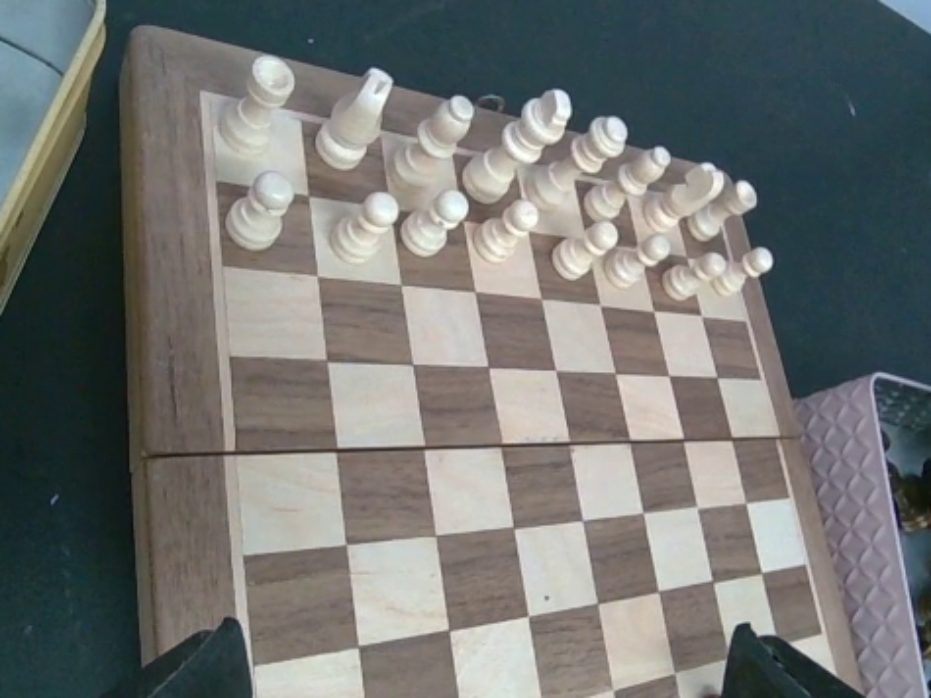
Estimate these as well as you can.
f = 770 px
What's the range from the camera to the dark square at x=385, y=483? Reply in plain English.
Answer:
Along the camera's viewing axis, the dark square at x=385, y=483 is 24.2cm out.
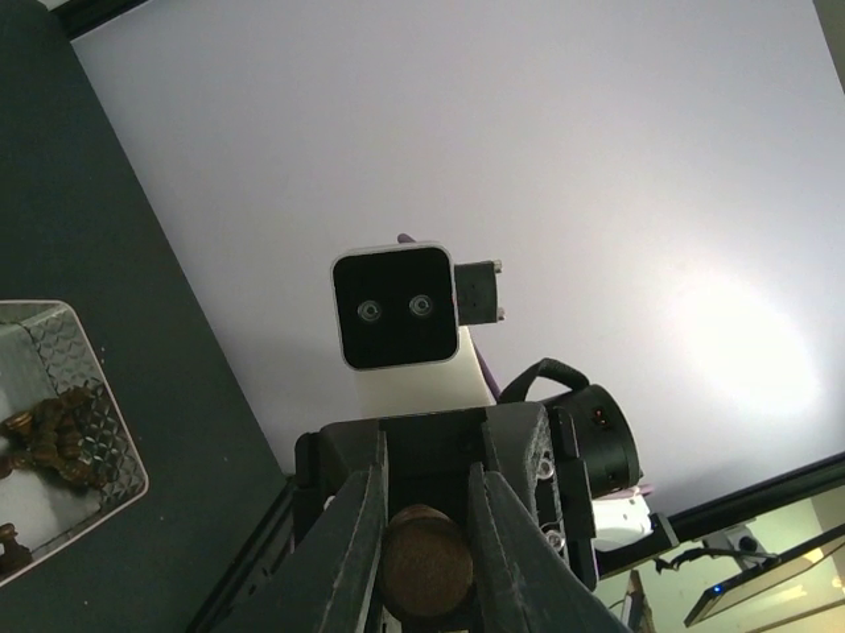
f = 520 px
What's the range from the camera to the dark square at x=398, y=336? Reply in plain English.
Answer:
Along the camera's viewing axis, the dark square at x=398, y=336 is 18.1cm out.
